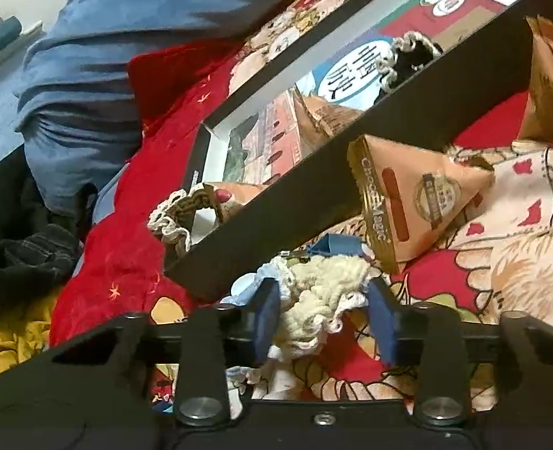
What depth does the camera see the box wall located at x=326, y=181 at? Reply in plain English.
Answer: Estimated at 0.202 m.
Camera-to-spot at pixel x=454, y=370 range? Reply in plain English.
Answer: Depth: 0.066 m.
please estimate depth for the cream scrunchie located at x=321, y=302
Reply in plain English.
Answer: I'd estimate 0.140 m.
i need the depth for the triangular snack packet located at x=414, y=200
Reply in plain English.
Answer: Its depth is about 0.155 m.
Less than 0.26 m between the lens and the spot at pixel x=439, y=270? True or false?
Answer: true
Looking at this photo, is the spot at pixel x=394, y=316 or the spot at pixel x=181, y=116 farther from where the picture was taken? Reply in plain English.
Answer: That's the spot at pixel x=181, y=116.
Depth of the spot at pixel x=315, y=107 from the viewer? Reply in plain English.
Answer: 0.315 m from the camera.
